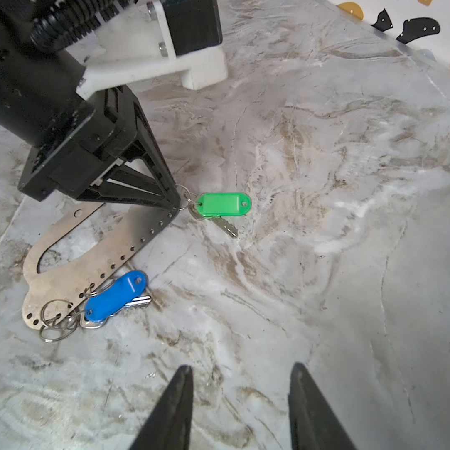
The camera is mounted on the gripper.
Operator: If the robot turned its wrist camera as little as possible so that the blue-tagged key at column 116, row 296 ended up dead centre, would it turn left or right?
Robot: left
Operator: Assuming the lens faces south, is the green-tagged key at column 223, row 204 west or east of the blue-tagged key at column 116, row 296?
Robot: west
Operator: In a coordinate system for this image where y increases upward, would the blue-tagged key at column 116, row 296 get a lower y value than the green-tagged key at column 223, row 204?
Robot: yes
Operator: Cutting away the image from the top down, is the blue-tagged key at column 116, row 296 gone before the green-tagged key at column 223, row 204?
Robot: no
